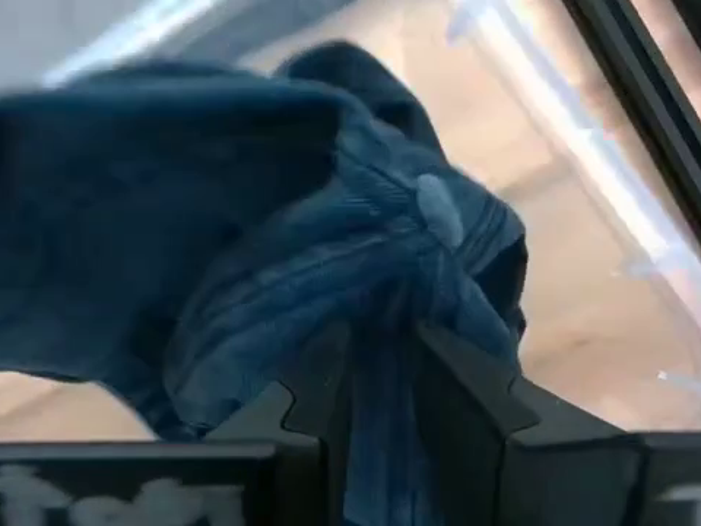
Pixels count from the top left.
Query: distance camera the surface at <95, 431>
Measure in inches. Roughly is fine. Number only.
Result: 11
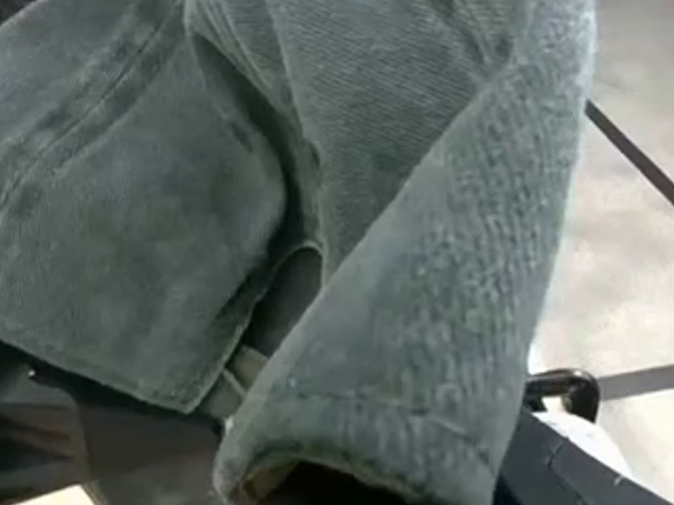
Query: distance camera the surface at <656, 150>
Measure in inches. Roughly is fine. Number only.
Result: 101
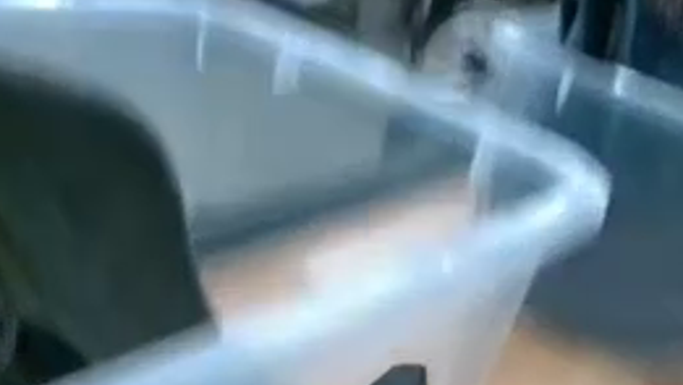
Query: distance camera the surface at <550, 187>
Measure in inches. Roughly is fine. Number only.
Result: 11
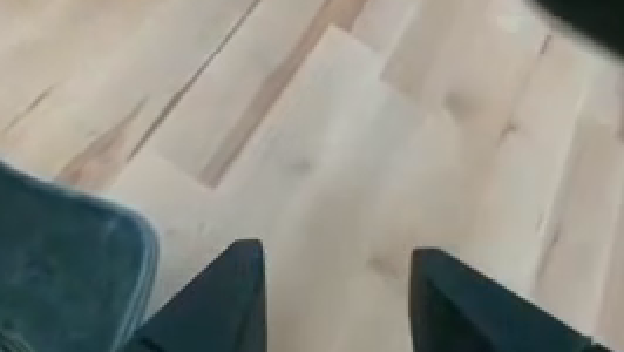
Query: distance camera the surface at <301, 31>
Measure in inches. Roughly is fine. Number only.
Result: 19
